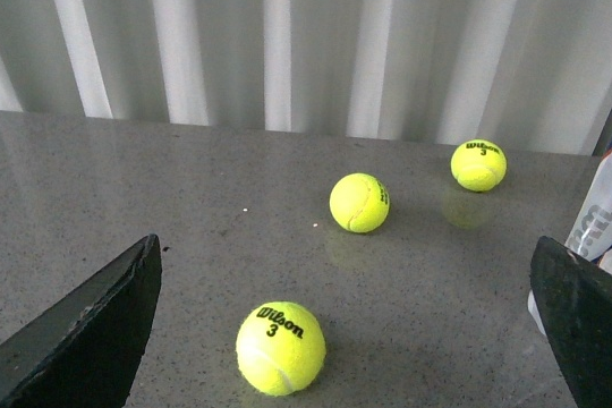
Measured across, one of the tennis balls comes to 6.8 cm.
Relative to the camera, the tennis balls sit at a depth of 32.7 cm.
